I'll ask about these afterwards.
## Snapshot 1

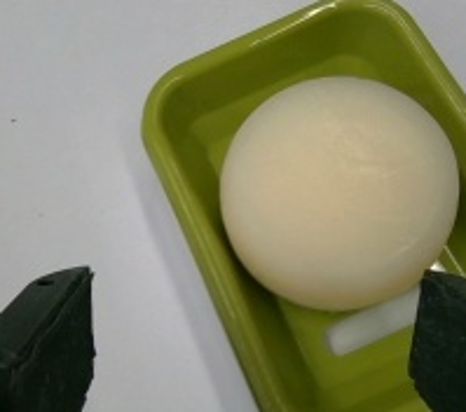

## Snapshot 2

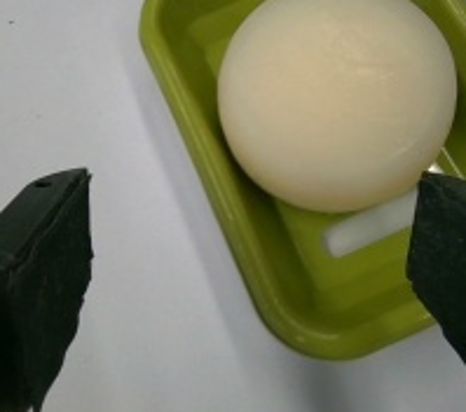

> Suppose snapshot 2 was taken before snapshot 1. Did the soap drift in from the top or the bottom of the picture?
the top
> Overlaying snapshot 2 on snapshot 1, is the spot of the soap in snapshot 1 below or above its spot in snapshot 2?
below
